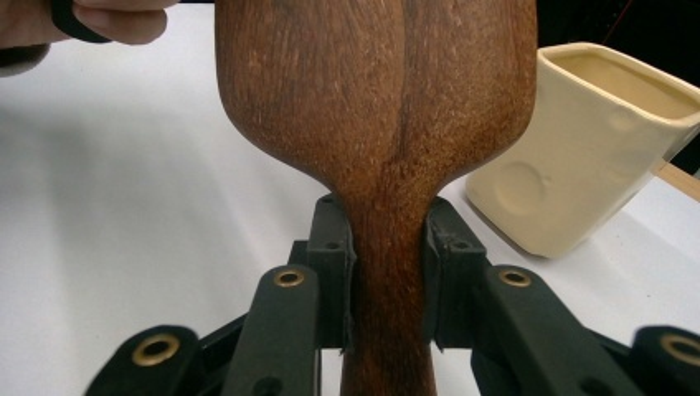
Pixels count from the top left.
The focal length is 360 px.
is the surface at (30, 126) nearer to camera compared to the surface at (165, 70)
Yes.
distance the surface at (99, 48) and the surface at (222, 238)
Answer in inches. Leave out the unit.
9.9
I need to know which is nearer the camera, the surface at (99, 48) or the surface at (222, 238).
surface at (222, 238)
